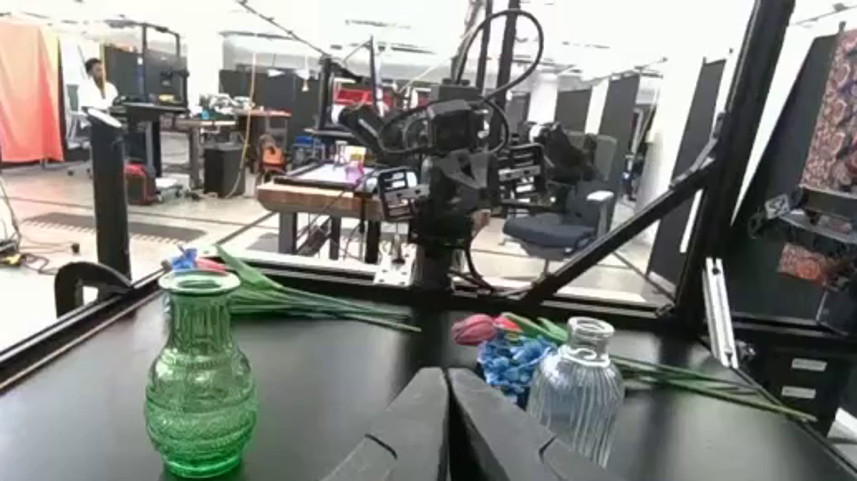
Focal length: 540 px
What's the depth of the green vase near (201, 408) in this frame (centimetres)? Answer in JSON. -> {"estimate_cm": 34.6}
How far must the end effector travel sideways and vertically to aim directly at the green vase near (201, 408) (centimetres)? Answer in JSON. Count right and down as positive. -> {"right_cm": -14.0, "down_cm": 12.7}
